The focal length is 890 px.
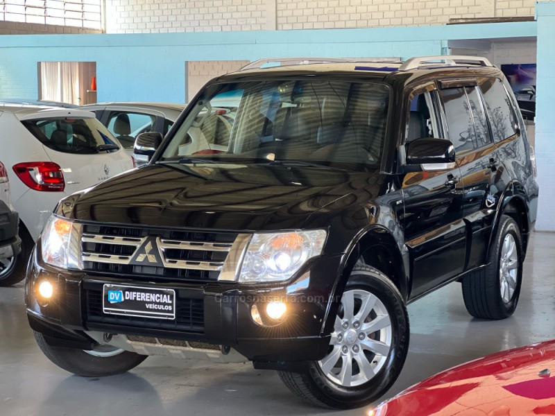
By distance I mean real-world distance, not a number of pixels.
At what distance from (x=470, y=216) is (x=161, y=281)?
2.21 metres

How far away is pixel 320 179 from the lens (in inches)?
173

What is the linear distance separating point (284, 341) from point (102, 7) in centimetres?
1977

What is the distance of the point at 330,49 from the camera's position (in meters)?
15.5

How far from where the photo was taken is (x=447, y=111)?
5.30 meters

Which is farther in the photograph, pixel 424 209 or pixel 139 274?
pixel 424 209

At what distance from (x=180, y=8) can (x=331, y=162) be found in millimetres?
17357

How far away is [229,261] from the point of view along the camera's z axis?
151 inches

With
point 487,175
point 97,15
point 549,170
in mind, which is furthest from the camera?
point 97,15

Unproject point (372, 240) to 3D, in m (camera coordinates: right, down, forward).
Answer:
(0.45, 0.16, 4.23)

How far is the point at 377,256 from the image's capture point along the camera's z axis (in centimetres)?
447

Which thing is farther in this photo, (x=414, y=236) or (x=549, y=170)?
(x=549, y=170)

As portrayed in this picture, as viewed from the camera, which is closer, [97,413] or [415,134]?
[97,413]

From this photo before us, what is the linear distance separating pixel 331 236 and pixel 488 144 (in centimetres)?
220

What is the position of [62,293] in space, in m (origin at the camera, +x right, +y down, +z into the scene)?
(-0.99, 0.40, 4.09)

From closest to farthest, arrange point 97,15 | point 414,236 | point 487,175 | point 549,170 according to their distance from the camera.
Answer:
point 414,236 < point 487,175 < point 549,170 < point 97,15

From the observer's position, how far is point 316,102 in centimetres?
489

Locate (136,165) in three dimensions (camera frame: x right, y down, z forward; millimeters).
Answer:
(-1268, -383, 7965)

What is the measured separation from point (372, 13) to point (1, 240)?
557 inches

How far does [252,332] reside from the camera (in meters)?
3.81

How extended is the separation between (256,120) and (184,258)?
140 cm

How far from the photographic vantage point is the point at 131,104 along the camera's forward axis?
10227 mm

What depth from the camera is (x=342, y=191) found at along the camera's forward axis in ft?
13.9
